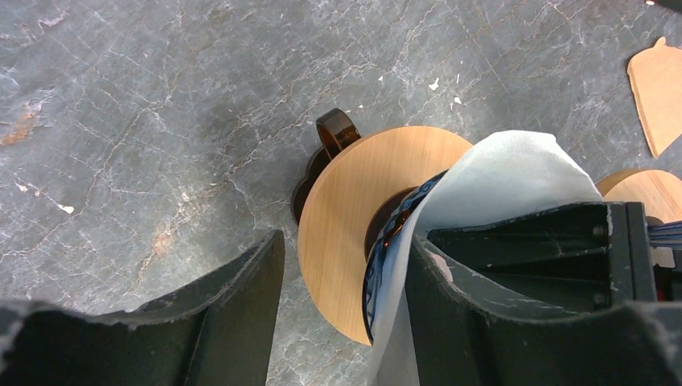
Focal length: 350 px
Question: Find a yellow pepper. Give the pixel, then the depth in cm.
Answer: I'd need a view that shows the yellow pepper, and this one doesn't.

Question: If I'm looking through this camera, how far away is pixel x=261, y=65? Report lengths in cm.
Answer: 23.3 cm

